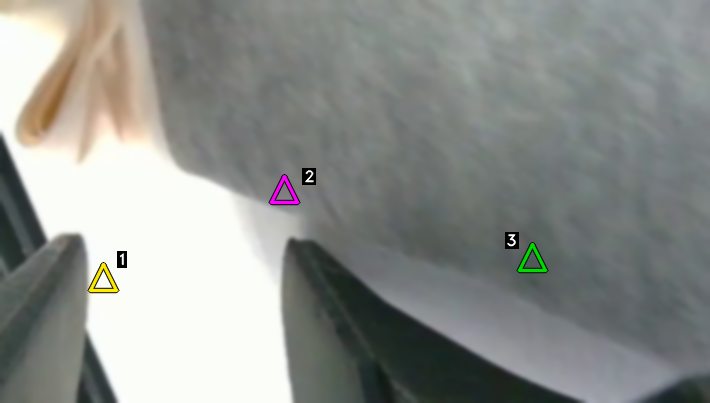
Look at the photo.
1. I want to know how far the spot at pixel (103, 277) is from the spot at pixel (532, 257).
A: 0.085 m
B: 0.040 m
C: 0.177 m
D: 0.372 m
C
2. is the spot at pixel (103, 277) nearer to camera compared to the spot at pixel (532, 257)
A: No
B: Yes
A
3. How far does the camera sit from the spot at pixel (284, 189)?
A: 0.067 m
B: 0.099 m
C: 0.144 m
C
